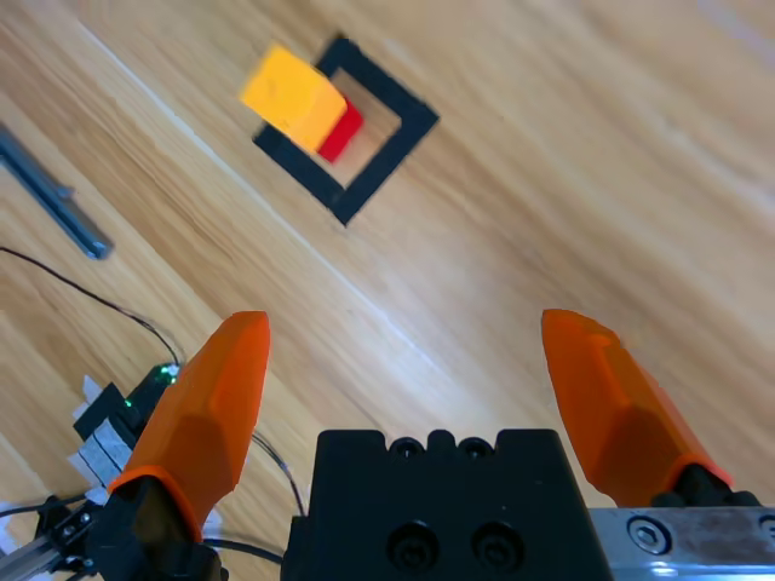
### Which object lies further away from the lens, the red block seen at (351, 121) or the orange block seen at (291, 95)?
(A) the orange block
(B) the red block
B

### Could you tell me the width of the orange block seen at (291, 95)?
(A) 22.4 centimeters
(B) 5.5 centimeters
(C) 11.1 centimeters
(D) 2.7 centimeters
B

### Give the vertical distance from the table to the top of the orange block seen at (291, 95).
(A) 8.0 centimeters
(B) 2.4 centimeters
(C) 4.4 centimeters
A

